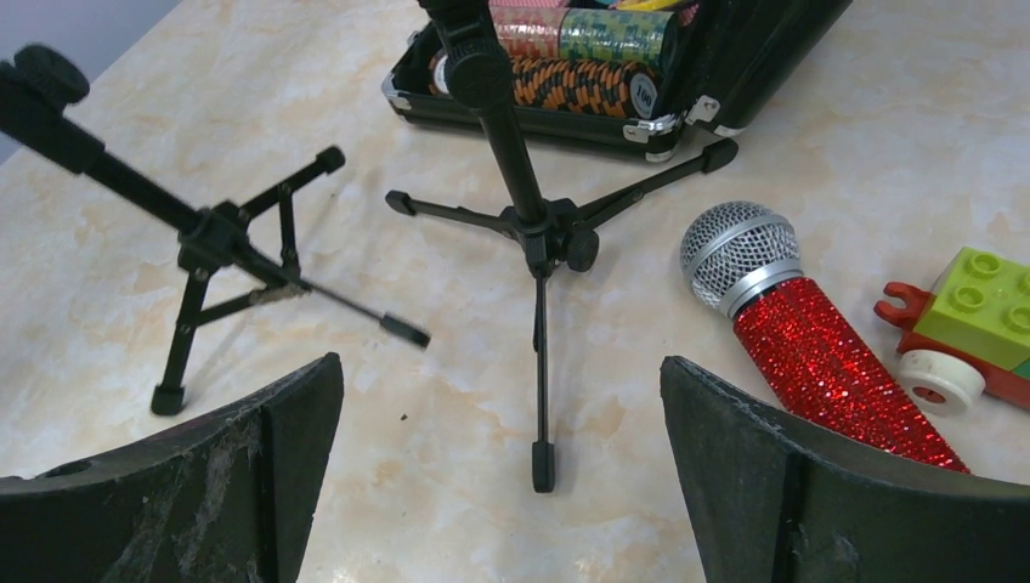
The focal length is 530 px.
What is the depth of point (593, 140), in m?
0.31
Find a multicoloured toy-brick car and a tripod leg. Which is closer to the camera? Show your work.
Multicoloured toy-brick car: pixel (963, 346), depth ≈ 19.4 cm
Tripod leg: pixel (542, 448), depth ≈ 23.2 cm
Compare the depths: 19.4 < 23.2
Answer: multicoloured toy-brick car
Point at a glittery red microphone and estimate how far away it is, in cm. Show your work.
Location: (835, 388)
Endpoints: (772, 388), (853, 330)
Size in pixels = √((853 - 772)² + (388 - 330)²) = 100 px
Actual size ≈ 3.7 cm
Depth = focal length · actual size / size in pixels = 530 · 3.7 / 100 = 19.6 cm
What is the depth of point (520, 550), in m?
0.23
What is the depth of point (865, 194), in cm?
27.0
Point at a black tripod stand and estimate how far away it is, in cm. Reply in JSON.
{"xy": [552, 227], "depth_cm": 26.0}
